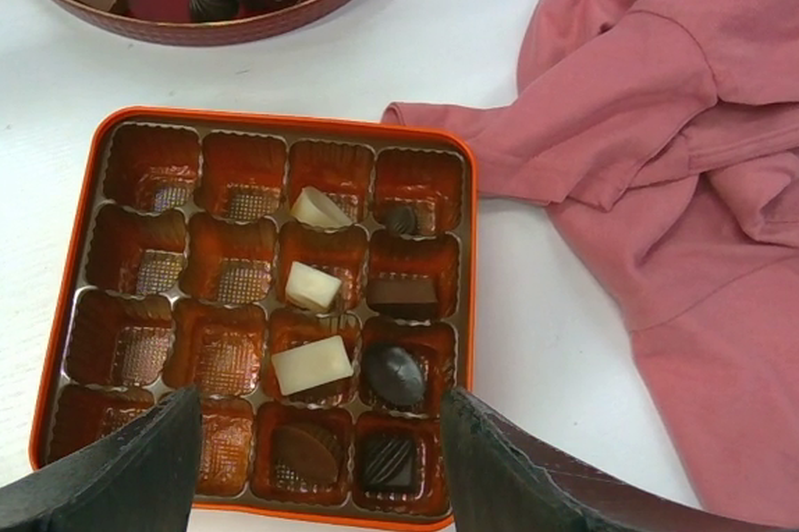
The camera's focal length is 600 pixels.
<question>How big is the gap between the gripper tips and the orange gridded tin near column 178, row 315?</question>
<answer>6.1 in</answer>
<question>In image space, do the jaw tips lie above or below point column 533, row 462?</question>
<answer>above</answer>
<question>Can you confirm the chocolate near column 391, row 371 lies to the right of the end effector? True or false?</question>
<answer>true</answer>
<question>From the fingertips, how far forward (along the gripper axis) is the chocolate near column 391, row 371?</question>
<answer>3.4 in</answer>
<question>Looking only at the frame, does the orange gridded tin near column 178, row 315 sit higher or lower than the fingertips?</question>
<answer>higher</answer>
